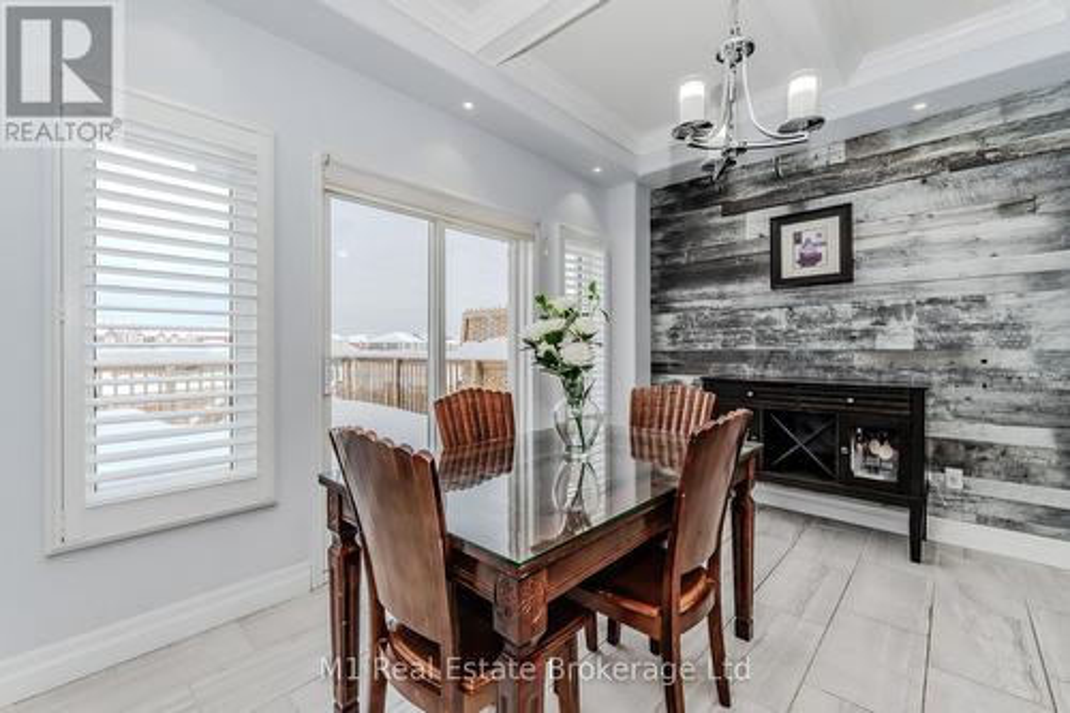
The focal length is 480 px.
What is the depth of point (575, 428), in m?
2.02
